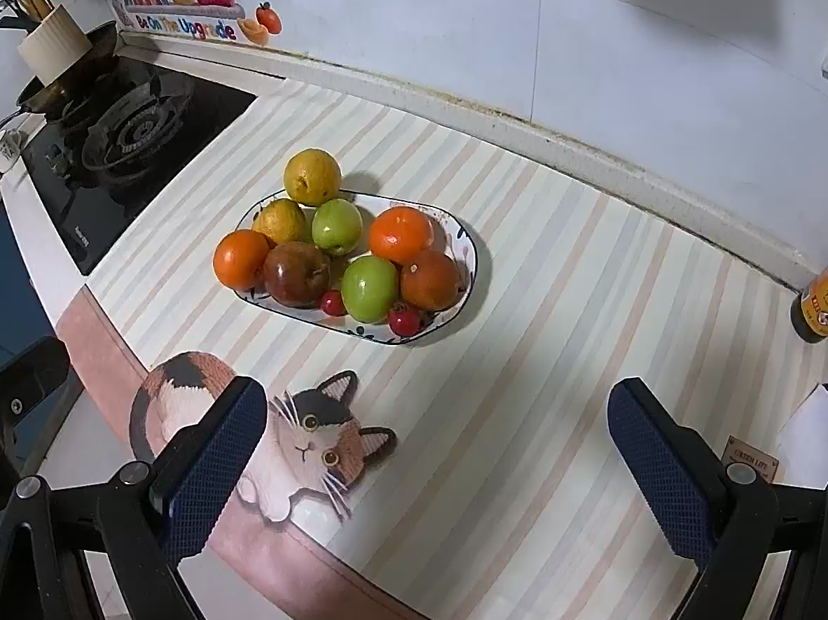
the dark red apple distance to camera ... 387 millimeters
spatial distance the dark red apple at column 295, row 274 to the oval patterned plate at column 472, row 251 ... 171 millimeters
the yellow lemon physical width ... 63 millimeters
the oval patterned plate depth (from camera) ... 425 millimeters
